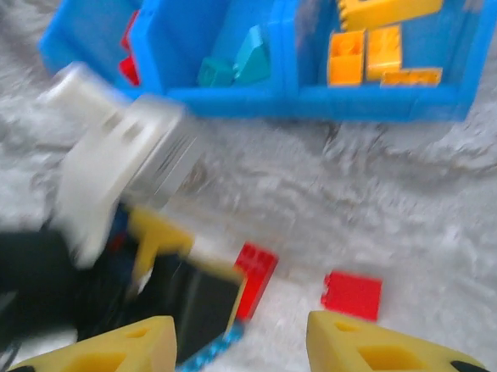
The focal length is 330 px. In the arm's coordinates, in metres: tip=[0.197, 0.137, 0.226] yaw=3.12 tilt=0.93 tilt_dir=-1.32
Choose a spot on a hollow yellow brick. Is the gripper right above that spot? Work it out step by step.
Hollow yellow brick: pixel (383, 55)
Going straight down, the gripper lands at: (326, 347)
Gap right in the picture ≈ 0.094 m
Gap up in the picture ≈ 0.267 m
Picture right, in the arm's axes = (cos(yaw), sin(yaw)) = (cos(3.12), sin(3.12)) = (-1.000, 0.022)
Picture up, in the arm's axes = (-sin(yaw), cos(yaw)) = (-0.022, -1.000)
Move = gap right * picture right + gap up * picture up = 0.094 * (-1.000, 0.022) + 0.267 * (-0.022, -1.000) = (-0.100, -0.265) m
Target = tip + move = (0.197, 0.137) + (-0.100, -0.265) = (0.097, -0.128) m
Length of the move = sqrt((-0.100)^2 + (-0.265)^2) = 0.283 m
Lined up (within 0.02 m)? 0.283 >= 0.02, so no
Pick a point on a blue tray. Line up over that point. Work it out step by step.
Blue tray: pixel (174, 33)
Going straight down, the gripper lands at: (326, 347)
Gap right in the picture ≈ -0.114 m
Gap up in the picture ≈ 0.322 m
Picture right, in the arm's axes = (cos(yaw), sin(yaw)) = (cos(3.12), sin(3.12)) = (-1.000, 0.022)
Picture up, in the arm's axes = (-sin(yaw), cos(yaw)) = (-0.022, -1.000)
Move = gap right * picture right + gap up * picture up = -0.114 * (-1.000, 0.022) + 0.322 * (-0.022, -1.000) = (0.107, -0.325) m
Target = tip + move = (0.197, 0.137) + (0.107, -0.325) = (0.304, -0.188) m
Length of the move = sqrt(0.107^2 + (-0.325)^2) = 0.342 m
Lined up to begin with (within 0.02 m)? 0.342 >= 0.02, so no
